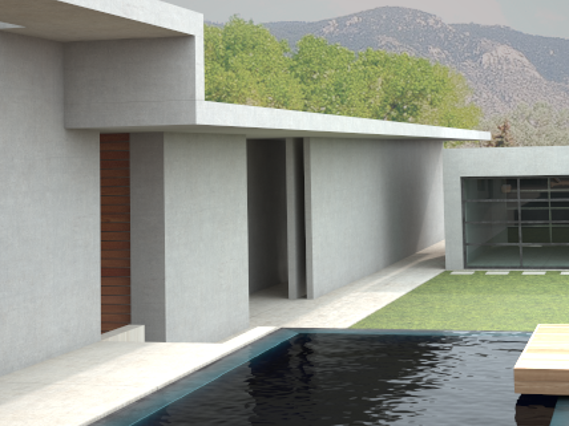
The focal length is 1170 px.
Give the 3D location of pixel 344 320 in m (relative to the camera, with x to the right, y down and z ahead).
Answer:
(0.96, 1.68, 18.98)

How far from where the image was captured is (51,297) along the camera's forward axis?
12361 mm

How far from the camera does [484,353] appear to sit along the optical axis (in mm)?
11966

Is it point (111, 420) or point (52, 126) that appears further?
point (52, 126)

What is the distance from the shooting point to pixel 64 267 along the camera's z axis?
41.4 feet

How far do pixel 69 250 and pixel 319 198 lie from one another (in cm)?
1023

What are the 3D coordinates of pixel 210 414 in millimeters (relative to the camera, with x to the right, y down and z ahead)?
(-573, 1564, 9559)

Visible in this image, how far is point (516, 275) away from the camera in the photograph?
1014 inches

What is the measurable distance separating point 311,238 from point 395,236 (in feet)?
25.4

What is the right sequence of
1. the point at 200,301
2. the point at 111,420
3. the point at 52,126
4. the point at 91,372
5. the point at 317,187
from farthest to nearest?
1. the point at 317,187
2. the point at 200,301
3. the point at 52,126
4. the point at 91,372
5. the point at 111,420

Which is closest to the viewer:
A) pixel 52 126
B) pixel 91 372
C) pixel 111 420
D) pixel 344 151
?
pixel 111 420

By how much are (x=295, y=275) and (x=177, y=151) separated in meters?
7.03

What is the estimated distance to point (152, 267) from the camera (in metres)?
15.3

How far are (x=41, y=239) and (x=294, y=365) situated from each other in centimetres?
287

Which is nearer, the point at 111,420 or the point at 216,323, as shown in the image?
the point at 111,420

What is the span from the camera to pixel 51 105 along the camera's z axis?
483 inches

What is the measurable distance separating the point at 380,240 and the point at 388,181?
1.74m

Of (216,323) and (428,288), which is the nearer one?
(216,323)

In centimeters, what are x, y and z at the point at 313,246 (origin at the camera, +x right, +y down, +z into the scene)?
(53, 60, 2202)

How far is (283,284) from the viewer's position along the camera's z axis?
24.8 meters

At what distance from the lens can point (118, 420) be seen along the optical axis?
31.0ft

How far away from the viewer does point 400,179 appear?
30153mm

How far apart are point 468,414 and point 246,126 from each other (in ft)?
17.7
